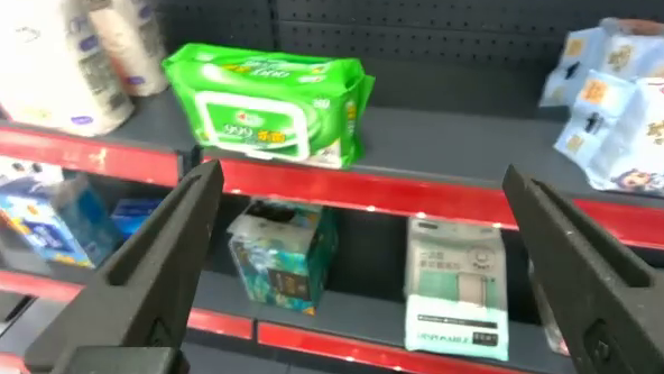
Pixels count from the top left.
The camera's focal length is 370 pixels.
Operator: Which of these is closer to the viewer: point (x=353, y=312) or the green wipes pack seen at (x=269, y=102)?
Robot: the green wipes pack seen at (x=269, y=102)
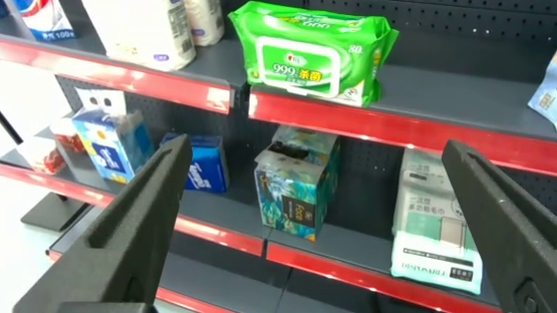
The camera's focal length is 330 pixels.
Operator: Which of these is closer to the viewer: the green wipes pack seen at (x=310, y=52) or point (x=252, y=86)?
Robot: the green wipes pack seen at (x=310, y=52)
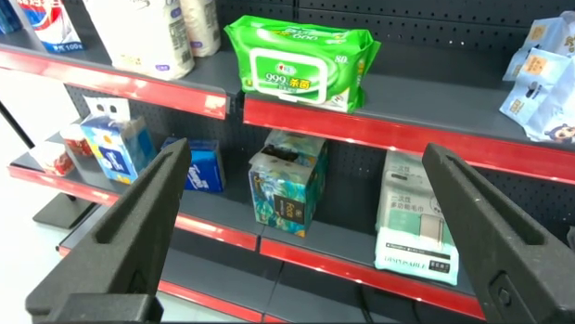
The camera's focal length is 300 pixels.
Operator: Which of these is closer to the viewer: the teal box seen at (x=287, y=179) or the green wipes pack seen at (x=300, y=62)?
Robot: the green wipes pack
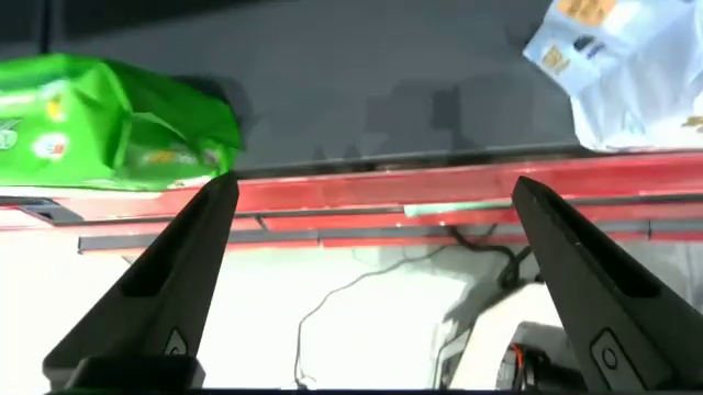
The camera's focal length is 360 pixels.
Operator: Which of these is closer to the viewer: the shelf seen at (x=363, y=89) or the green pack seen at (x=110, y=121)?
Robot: the green pack
